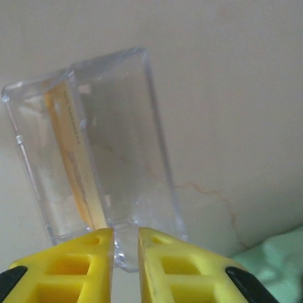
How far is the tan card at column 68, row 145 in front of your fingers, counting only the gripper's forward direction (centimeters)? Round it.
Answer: Approximately 8 centimeters.
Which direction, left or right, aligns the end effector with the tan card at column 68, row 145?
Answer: left
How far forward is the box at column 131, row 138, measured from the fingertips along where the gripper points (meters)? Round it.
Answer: 0.08 meters or so.
